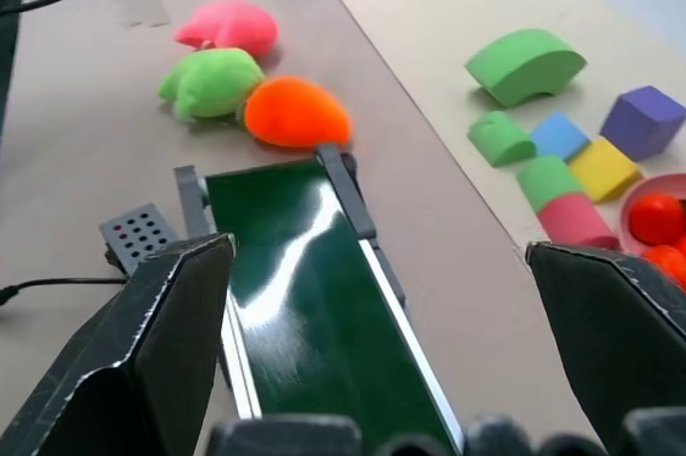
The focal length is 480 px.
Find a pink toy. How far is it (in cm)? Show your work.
Pixel: (227, 26)
Opposite edges: (189, 19), (277, 33)
Apparent size = sqrt((277 - 189)^2 + (33 - 19)^2) = 89 px
Physical size ≈ 9.5 cm
Depth = focal length * physical size / apparent size = 480 * 9.5 / 89 = 51.2 cm
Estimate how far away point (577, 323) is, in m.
0.08
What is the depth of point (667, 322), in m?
0.06
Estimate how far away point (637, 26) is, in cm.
64.3
